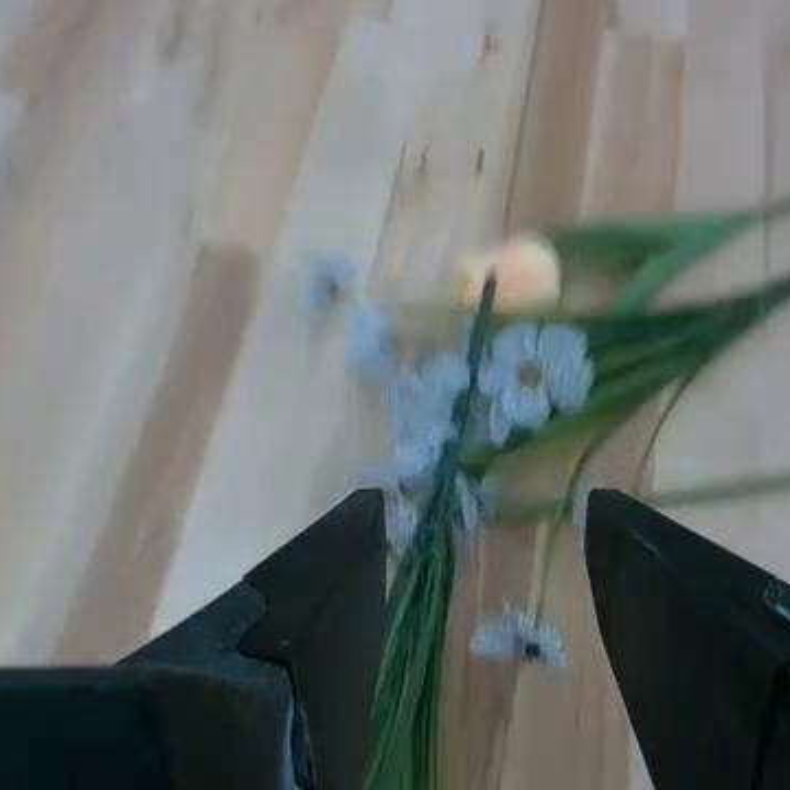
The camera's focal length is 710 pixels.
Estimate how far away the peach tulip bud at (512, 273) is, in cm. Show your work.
Actual span ≈ 4.1 cm
Opposite edges: (459, 278), (558, 269)
Span in the image = sqrt((558 - 459)^2 + (278 - 269)^2) = 99 px
Distance from the camera = focal length * actual span / span in the image = 710 * 4.1 / 99 = 29.4 cm
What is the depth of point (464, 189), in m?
0.333
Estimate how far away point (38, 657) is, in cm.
24.9
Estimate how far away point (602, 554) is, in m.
0.098
